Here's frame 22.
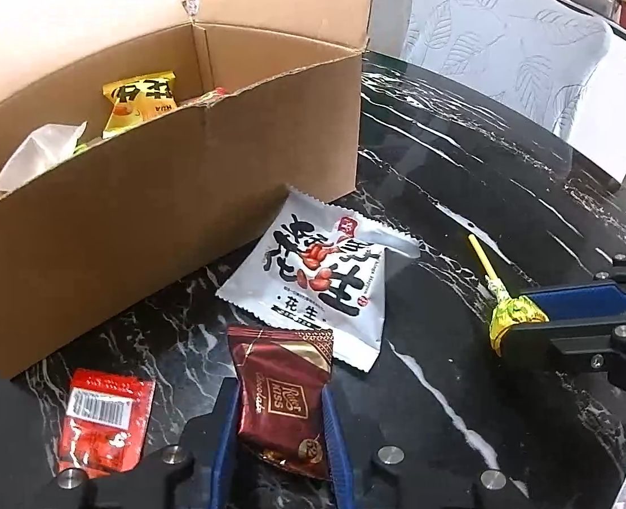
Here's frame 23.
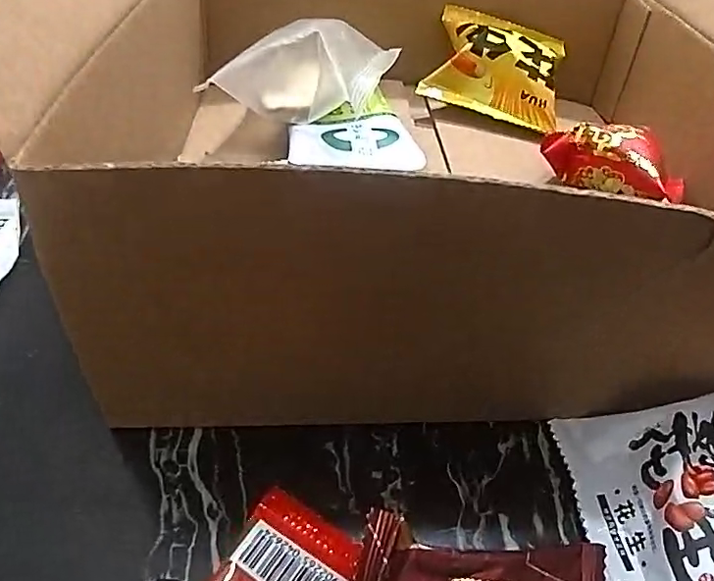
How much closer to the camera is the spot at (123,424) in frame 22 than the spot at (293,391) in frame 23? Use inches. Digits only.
1.7
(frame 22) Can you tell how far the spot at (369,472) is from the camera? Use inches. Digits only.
2.8
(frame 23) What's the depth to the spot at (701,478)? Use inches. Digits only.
5.4
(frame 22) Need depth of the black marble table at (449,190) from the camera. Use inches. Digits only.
8.6
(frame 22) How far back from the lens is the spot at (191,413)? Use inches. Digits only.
4.7
